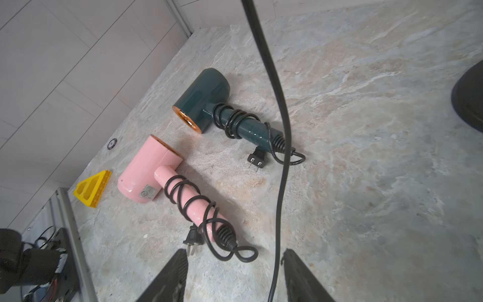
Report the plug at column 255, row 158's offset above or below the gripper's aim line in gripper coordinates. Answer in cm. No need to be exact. down 3 centimetres
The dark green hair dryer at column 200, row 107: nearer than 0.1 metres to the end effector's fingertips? no
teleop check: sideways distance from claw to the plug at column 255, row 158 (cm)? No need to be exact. right 3 centimetres
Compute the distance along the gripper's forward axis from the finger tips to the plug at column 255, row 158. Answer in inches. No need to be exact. roughly 7 inches
